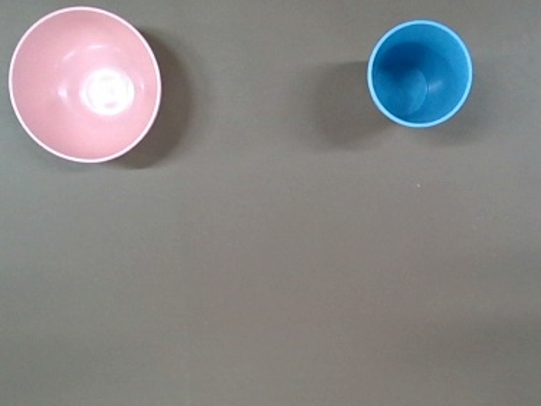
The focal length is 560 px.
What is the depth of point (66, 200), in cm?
55.8
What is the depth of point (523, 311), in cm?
57.2
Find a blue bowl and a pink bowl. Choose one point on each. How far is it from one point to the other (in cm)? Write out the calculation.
Blue bowl: at (419, 68), depth ≈ 52.9 cm
Pink bowl: at (84, 69), depth ≈ 52.6 cm
Gap across the image ≈ 31.8 cm
Depth gap = 52.9 - 52.6 = 0.3 cm
Total distance = √(gap across the image² + depth gap²) = √(31.8² + 0.3²) = 31.8 cm
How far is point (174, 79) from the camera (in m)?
0.54
